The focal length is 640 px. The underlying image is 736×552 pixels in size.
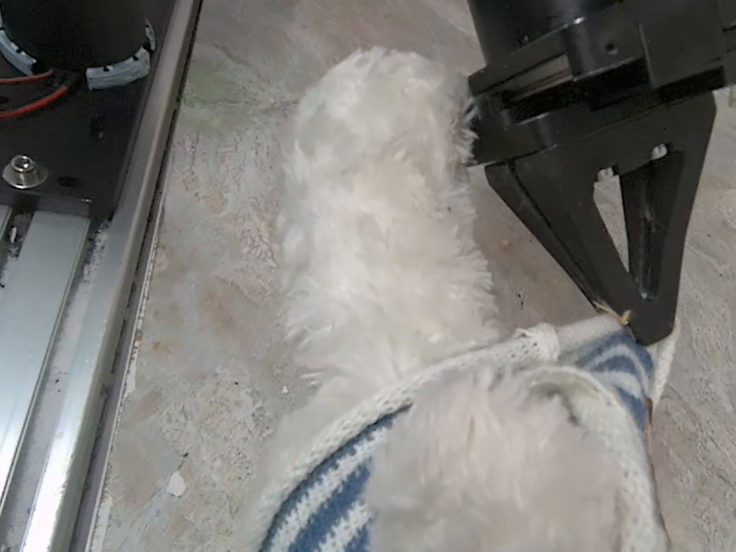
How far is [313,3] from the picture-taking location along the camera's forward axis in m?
0.462

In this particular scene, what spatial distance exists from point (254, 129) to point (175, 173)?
0.172 feet

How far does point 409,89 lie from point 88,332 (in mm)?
175

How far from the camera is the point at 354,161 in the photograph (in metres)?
0.181

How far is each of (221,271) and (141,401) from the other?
2.69 inches

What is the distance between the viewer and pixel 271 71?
41.2 cm

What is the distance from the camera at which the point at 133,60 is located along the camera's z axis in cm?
35.8

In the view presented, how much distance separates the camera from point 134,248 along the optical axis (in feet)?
1.052

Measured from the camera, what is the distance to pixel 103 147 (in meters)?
0.335

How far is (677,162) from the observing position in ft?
0.648

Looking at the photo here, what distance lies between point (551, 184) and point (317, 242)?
0.071 meters

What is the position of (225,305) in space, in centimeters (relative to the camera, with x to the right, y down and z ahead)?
(-6.1, 1.3, 31.3)

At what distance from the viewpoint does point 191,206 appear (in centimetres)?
34.1

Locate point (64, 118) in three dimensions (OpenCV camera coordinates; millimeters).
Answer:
(-139, -70, 338)

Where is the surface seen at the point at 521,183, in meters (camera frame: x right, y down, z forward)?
(0.050, -0.027, 0.201)

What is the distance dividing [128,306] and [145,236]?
3.7 centimetres

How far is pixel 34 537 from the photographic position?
0.245 metres

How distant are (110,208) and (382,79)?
0.178 meters
